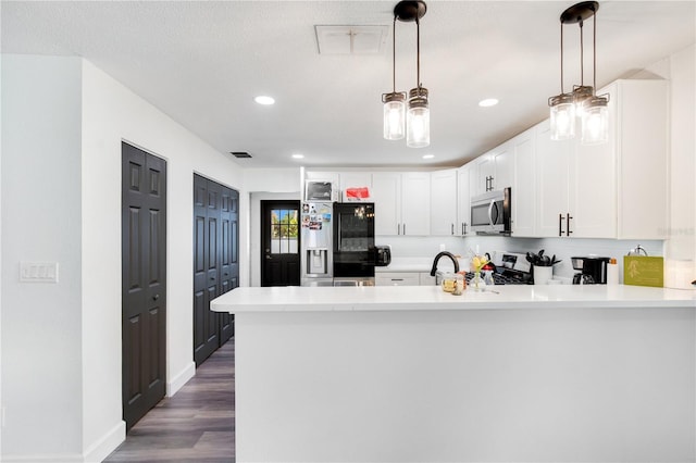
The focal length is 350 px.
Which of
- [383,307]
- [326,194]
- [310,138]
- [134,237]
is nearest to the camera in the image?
[383,307]

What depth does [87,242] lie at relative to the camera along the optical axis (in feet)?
6.64

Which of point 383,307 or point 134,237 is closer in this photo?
point 383,307

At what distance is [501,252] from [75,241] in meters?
4.17

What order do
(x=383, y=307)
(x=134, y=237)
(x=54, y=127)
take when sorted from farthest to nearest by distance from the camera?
1. (x=134, y=237)
2. (x=54, y=127)
3. (x=383, y=307)

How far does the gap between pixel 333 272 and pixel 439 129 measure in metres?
2.31

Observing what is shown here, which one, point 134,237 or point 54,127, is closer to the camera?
point 54,127

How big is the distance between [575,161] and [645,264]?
80cm

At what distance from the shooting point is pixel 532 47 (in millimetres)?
1870

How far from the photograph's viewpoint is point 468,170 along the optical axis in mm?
4387

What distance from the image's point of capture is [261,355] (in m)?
1.71

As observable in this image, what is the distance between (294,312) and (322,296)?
16 cm

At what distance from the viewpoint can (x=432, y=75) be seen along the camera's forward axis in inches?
86.7

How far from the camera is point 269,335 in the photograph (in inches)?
67.6

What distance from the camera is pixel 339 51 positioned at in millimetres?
1896

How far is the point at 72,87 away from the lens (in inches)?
78.5

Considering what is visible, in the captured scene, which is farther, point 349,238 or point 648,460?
point 349,238

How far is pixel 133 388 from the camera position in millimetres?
2498

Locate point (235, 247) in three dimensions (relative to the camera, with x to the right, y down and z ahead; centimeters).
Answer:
(-156, 22, 483)

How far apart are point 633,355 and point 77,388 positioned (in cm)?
300

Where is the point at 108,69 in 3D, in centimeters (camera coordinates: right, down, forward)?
(-146, -99, 212)

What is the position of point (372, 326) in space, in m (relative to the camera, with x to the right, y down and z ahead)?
(0.12, 0.48, 1.75)

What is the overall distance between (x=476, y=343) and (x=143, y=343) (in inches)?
93.1
